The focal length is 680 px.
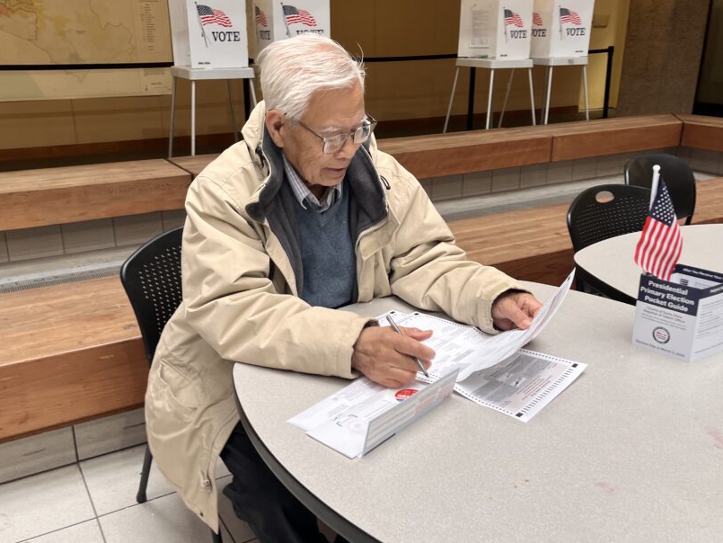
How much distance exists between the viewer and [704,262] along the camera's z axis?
2045 millimetres

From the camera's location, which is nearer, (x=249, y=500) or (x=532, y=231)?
(x=249, y=500)

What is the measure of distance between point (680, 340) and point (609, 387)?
204 millimetres

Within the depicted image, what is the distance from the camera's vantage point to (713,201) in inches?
158

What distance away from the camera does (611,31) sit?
429 inches

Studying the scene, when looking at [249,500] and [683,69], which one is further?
[683,69]

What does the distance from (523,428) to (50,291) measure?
2087 mm

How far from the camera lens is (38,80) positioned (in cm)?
659

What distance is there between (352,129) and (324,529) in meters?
1.22

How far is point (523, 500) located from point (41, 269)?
11.3 feet

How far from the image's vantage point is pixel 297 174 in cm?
154

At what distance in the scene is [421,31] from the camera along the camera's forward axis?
28.5 ft

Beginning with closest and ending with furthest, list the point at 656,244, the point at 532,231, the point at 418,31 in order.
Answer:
the point at 656,244, the point at 532,231, the point at 418,31

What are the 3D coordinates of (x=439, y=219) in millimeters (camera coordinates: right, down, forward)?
(202, -133, 1762)

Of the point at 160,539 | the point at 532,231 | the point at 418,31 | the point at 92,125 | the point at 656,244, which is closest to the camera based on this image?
the point at 656,244

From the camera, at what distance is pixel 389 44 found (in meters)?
8.46

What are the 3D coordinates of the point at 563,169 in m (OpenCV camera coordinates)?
(1.70, -0.86, 5.75)

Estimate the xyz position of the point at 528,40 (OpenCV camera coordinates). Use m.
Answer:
(1.44, -1.99, 5.89)

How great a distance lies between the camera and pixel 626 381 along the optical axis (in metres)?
1.30

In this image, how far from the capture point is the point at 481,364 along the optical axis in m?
1.27

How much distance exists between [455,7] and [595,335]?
8.18m

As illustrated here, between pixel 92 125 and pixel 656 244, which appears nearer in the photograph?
pixel 656 244

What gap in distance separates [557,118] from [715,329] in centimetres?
931
